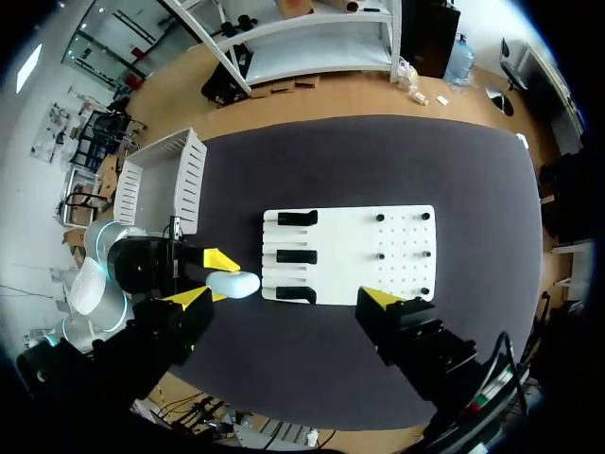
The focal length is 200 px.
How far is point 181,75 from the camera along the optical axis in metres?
1.877

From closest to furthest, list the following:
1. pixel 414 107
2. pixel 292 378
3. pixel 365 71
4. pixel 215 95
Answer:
pixel 292 378
pixel 414 107
pixel 365 71
pixel 215 95

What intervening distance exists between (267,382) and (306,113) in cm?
138.2

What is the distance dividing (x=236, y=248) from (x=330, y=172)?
0.224m

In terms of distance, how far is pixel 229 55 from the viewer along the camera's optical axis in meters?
1.165

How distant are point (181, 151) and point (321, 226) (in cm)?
41.6

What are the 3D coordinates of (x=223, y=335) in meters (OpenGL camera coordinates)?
(-0.142, -0.243, -0.357)

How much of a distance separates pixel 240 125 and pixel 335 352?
149.5 cm

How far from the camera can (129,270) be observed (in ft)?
0.554

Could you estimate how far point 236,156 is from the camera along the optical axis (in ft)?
1.330

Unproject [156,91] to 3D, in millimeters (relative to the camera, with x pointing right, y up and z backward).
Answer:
(-2033, 1960, -2035)

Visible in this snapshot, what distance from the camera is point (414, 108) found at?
3.239 ft

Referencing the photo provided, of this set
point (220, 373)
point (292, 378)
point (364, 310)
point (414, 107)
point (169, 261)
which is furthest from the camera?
point (414, 107)

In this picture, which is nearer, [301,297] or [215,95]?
[301,297]

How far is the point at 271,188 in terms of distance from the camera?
0.369 metres

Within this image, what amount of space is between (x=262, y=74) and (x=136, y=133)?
6.759ft

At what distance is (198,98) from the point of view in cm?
160.8

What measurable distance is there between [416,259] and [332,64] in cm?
137.1

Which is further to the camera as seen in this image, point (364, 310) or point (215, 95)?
point (215, 95)

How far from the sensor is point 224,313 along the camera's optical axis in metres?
0.362

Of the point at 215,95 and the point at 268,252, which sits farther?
the point at 215,95

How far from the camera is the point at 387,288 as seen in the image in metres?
0.277

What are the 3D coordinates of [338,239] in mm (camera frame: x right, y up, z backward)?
(77, -31, -313)
